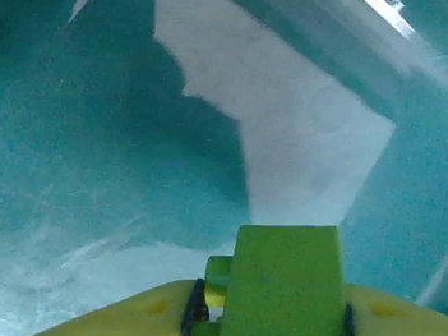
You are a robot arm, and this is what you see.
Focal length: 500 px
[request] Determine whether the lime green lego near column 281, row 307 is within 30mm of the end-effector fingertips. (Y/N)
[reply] Y
